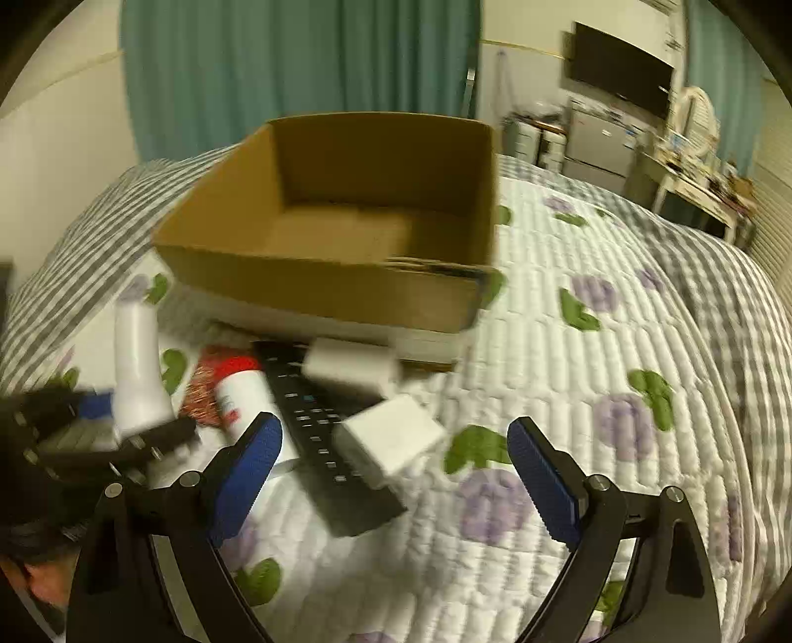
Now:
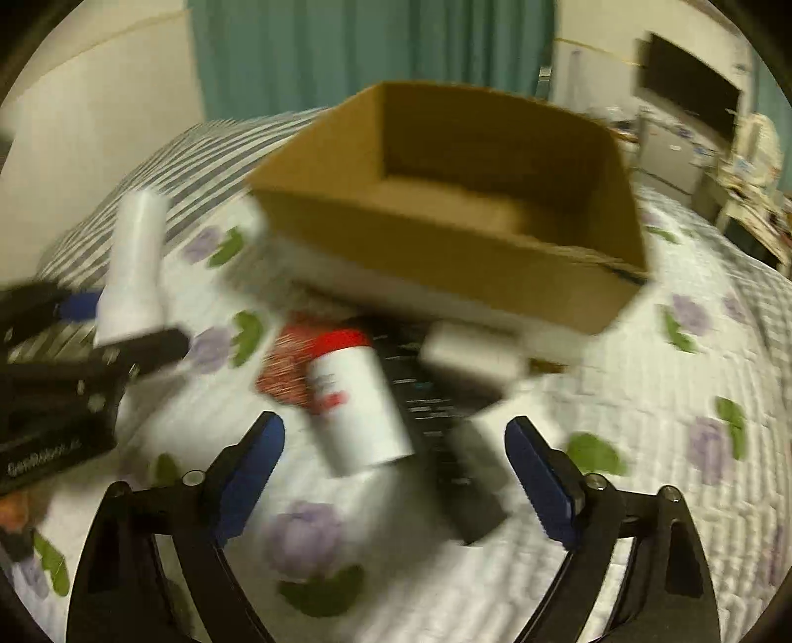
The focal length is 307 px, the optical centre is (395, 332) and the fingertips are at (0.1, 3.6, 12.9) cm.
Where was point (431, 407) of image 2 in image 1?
[314, 416]
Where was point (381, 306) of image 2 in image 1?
[278, 332]
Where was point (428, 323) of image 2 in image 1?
[312, 342]
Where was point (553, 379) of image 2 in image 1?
[441, 378]
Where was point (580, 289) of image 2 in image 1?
[431, 295]
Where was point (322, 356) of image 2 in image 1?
[221, 382]
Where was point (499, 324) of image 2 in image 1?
[372, 334]
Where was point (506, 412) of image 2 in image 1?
[378, 413]
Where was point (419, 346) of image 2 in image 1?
[299, 364]
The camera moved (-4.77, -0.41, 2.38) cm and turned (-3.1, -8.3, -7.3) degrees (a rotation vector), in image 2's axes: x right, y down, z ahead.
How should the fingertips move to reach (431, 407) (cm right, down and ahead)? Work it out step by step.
Same point in image 1: (314, 416)
Lens distortion: small
Without the rotation = (314, 416) rotated by (3.1, 8.3, 7.3) degrees = (352, 389)
Parallax in x = 352 - 431 = -79 px
Pixels from centre = 352 - 395 = -43 px
Depth = (focal length · move right - pixels from centre · move ahead) / parallax = (307 · (-4.77) - (-43) · 2.38) / (-79) = (-1464.39 - (-102.34)) / (-79) = -1362.05 / (-79) = 17.2 cm
Right of the camera = (x - centre x) · depth / focal length = (431 - 395) · 17.2 / 307 = 2.0 cm
Down from the camera = (y - centre y) · depth / focal length = (407 - 332) · 17.2 / 307 = 4.2 cm
From the fingertips = (right, down, depth) - fingertips = (2.0, 4.2, 17.2) - (0.1, 3.6, 12.9) = (1.9, 0.6, 4.3) cm
If I closed now, would that point be between the fingertips? no
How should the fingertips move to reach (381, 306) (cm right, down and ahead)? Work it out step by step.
Same point in image 1: (278, 332)
Lens distortion: too large to triangulate
Depth by eye ≈ 19.7 cm
Right of the camera = (x - centre x) · depth / focal length = (381 - 395) · 19.7 / 307 = -0.9 cm
Down from the camera = (y - centre y) · depth / focal length = (306 - 332) · 19.7 / 307 = -1.7 cm
From the fingertips = (right, down, depth) - fingertips = (-0.9, -1.7, 19.7) - (0.1, 3.6, 12.9) = (-1.0, -5.3, 6.8) cm
If I closed now, would that point be between the fingertips? no
